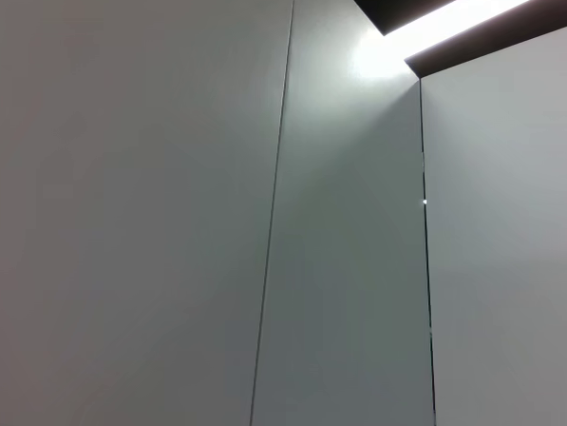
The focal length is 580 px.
Between the point at (453,46) and the point at (97,7), the one closer to the camera is the point at (97,7).
The camera sees the point at (396,126) at a depth of 105 cm.
The point at (40,320) has a depth from the camera of 42 cm.
In camera coordinates, the point at (380,324) has a depth of 85 cm.
The distance between the camera and the point at (246,130) comes out to 67 cm.
In this image, the depth of the point at (312,242) is roughly 74 cm.
